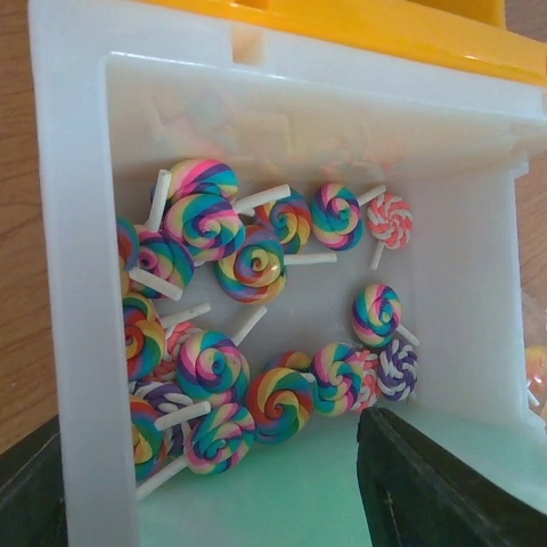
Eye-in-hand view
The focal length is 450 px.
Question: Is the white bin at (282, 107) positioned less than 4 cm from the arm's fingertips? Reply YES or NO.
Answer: NO

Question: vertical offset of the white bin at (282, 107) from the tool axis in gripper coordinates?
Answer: up 6.4 cm

